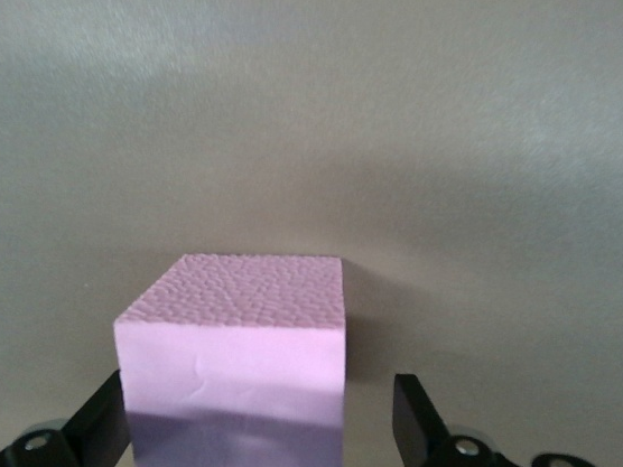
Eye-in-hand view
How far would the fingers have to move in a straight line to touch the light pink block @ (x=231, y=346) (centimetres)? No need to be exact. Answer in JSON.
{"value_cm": 7}

